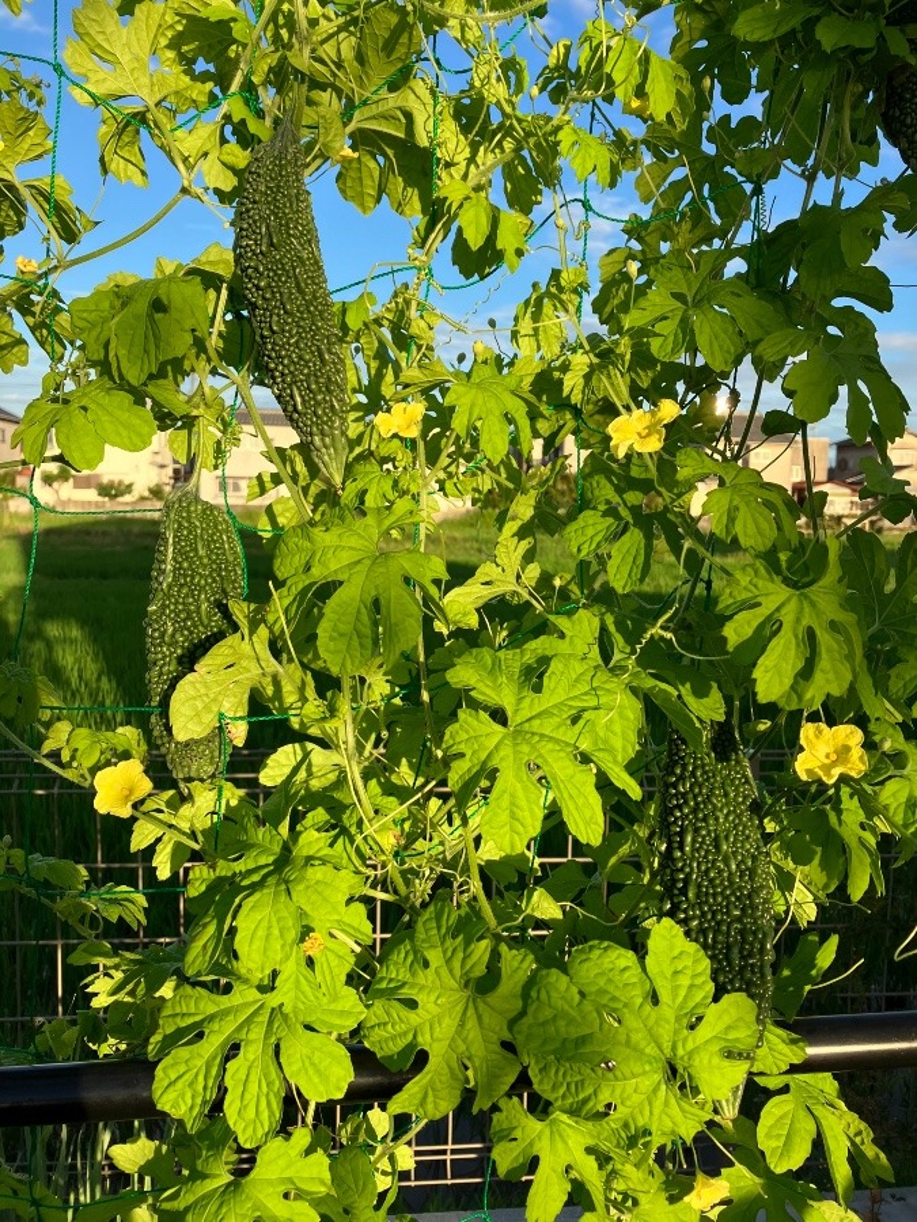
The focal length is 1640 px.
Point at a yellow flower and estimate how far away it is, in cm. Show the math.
Pixel: (830, 752)
Opposite edges: (796, 756), (864, 751)
Size in pixels = √((864 − 796)² + (756 − 751)²) = 68 px
Real size ≈ 4.0 cm
Distance from the camera = focal length × real size ÷ size in pixels = 1640 × 4.0 ÷ 68 = 96.5 cm
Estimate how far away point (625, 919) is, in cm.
107.3
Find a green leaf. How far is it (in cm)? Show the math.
Pixel: (639, 1035)
Opposite edges: (516, 1021), (753, 1048)
Size in pixels = √((753 − 516)² + (1048 − 1021)²) = 239 px
Real size ≈ 12.9 cm
Distance from the camera = focal length × real size ÷ size in pixels = 1640 × 12.9 ÷ 239 = 88.5 cm
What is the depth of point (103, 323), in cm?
94.5
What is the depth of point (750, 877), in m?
0.95
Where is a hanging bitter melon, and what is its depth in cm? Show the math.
Pixel: (292, 298)
Opposite edges: (262, 145), (336, 485)
Size in pixels = √((336 − 262)² + (485 − 145)²) = 348 px
Real size ≈ 19.6 cm
Distance from the camera = focal length × real size ÷ size in pixels = 1640 × 19.6 ÷ 348 = 92.4 cm
